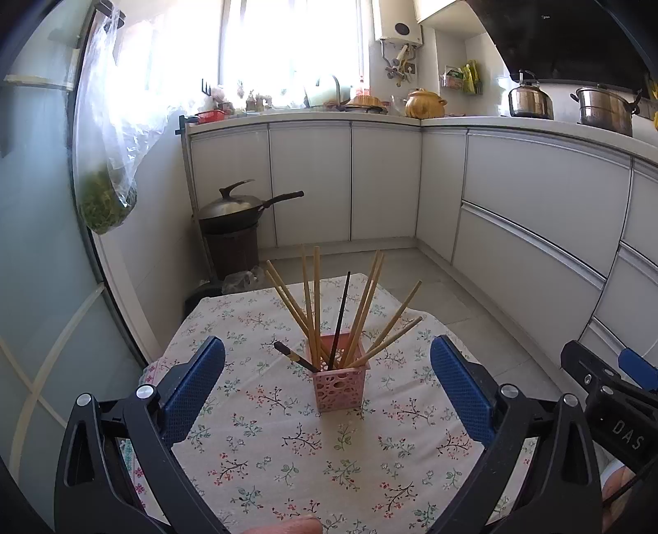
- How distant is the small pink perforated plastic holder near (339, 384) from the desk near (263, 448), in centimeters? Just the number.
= 14.4
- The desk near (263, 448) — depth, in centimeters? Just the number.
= 27.6
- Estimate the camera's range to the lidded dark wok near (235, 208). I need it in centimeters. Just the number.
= 93.2
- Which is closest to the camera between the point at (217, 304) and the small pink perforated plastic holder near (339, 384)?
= small pink perforated plastic holder near (339, 384)
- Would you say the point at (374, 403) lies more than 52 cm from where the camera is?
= No
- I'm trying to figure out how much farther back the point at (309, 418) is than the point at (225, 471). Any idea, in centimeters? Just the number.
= 9.1
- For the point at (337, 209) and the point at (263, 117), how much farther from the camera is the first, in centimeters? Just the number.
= 28.8
